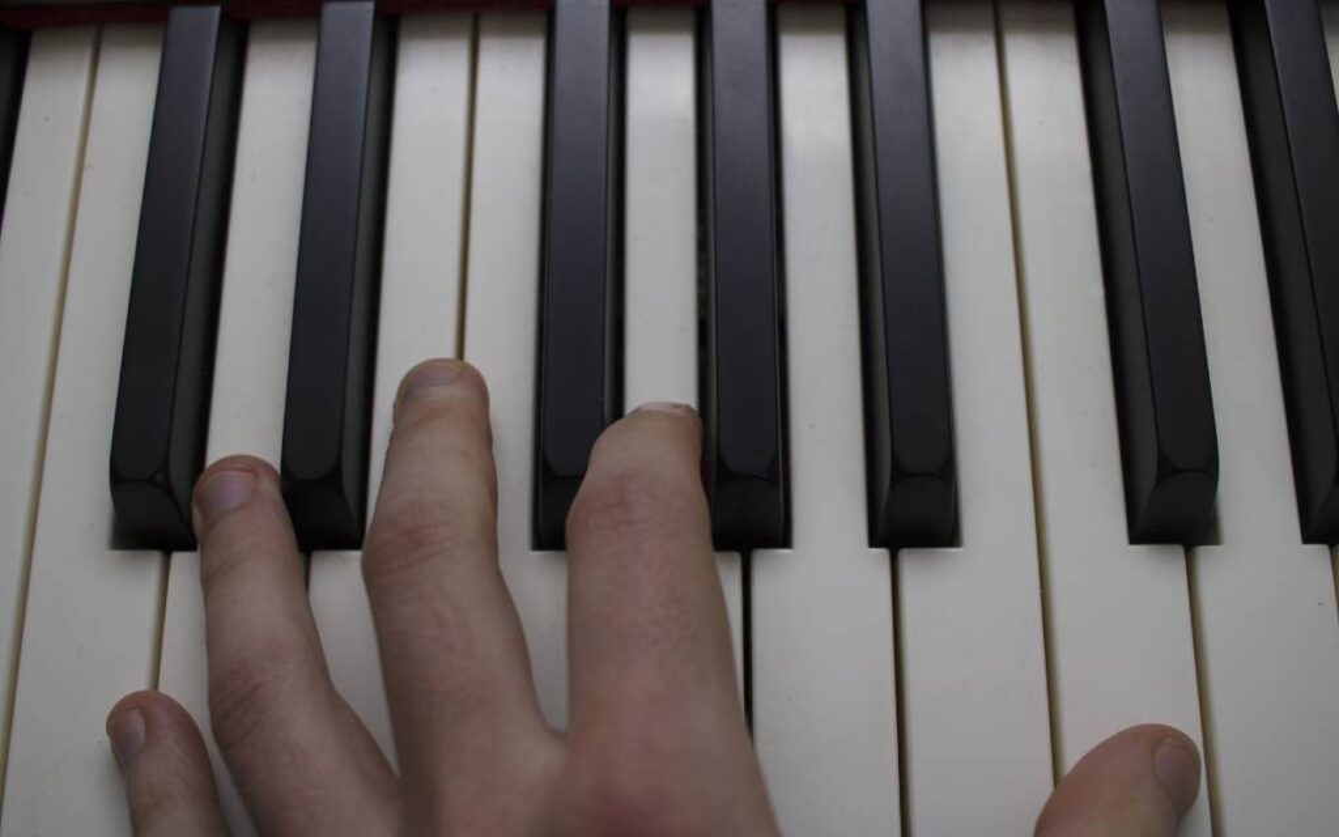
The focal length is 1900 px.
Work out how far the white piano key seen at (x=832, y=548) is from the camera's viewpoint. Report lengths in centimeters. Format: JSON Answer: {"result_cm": 32}
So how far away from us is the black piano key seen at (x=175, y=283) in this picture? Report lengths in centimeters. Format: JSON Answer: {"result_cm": 33}
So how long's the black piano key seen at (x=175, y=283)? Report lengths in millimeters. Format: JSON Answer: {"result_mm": 93}
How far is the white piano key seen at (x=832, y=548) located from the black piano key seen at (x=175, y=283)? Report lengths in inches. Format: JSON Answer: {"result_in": 5}
